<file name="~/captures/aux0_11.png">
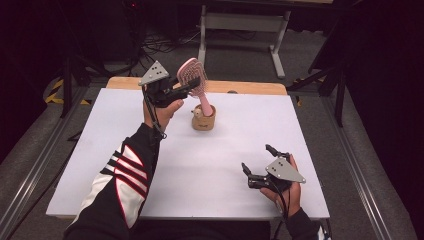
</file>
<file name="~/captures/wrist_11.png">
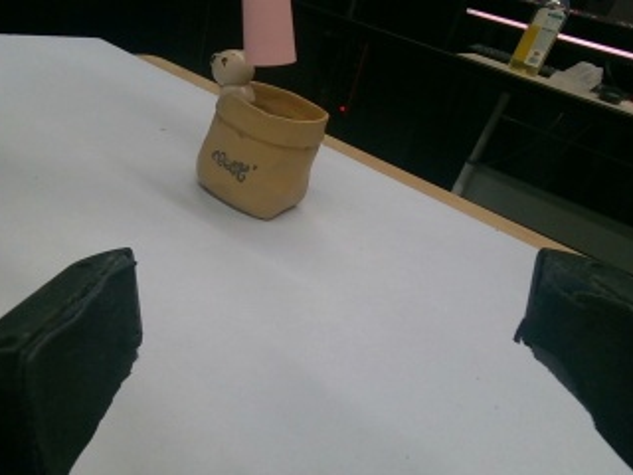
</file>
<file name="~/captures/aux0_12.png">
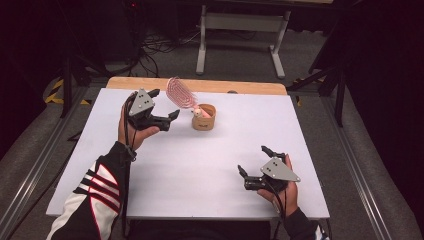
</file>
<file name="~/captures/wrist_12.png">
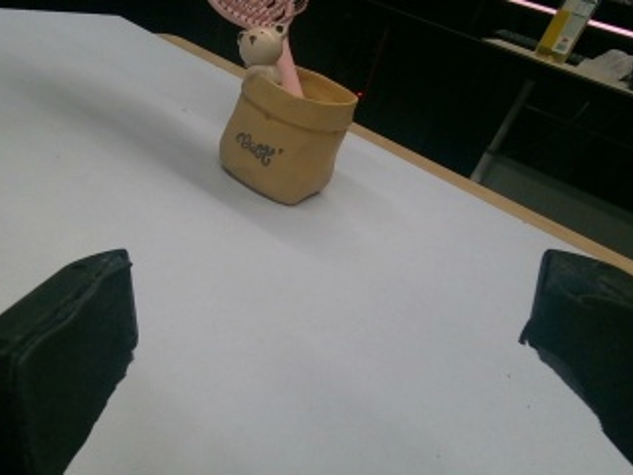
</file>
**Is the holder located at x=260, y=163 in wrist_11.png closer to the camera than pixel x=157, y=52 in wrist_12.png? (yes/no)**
yes

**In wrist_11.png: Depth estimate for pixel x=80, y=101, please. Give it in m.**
around 0.402 m

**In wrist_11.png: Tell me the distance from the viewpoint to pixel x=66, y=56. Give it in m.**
around 0.502 m

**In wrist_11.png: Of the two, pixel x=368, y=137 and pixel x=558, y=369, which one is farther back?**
pixel x=368, y=137

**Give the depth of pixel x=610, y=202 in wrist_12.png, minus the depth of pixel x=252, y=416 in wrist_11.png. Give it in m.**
1.340 m

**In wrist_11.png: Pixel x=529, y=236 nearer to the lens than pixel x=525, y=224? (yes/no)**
yes

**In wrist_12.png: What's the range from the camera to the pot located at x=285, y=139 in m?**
around 0.276 m

